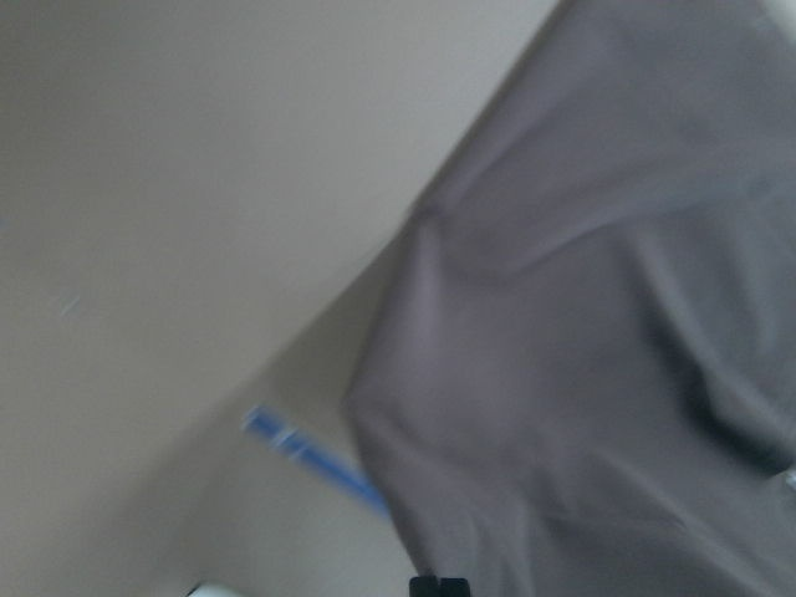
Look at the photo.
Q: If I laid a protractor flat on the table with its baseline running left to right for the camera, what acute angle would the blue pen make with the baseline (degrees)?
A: 38°
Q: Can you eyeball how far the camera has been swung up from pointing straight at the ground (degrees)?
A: 18°
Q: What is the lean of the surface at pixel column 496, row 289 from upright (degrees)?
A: 85°
